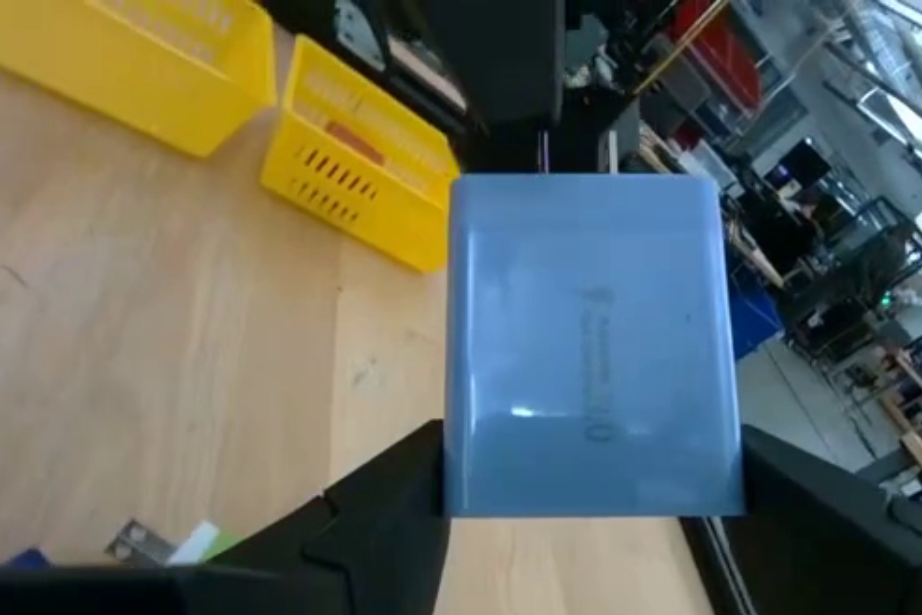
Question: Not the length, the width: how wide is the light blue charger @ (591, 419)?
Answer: around 4.3 centimeters

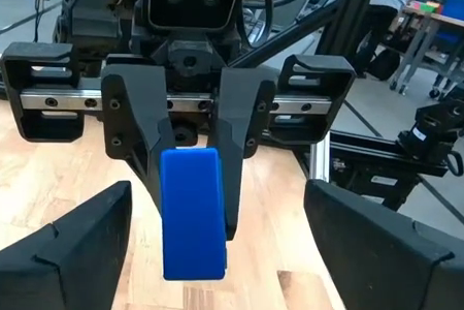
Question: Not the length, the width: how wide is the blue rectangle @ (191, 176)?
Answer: around 1.7 centimeters

